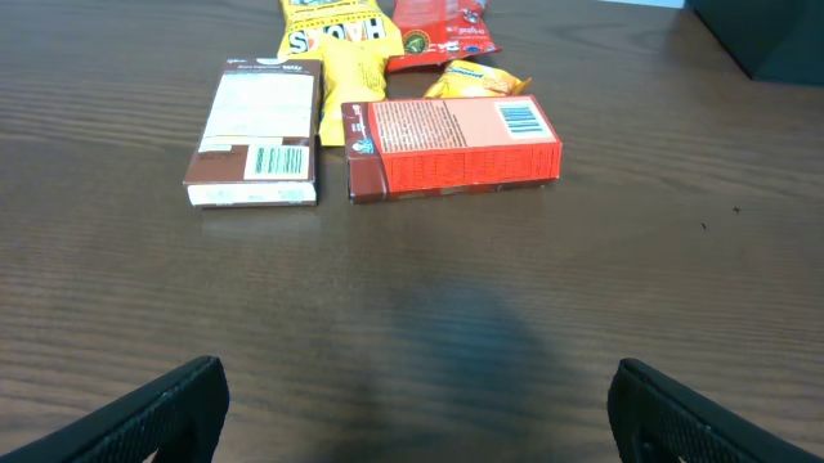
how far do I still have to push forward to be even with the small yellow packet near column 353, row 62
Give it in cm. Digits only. 28.4
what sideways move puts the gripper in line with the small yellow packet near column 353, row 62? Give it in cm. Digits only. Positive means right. -4.9
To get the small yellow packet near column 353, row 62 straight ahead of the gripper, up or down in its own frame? up
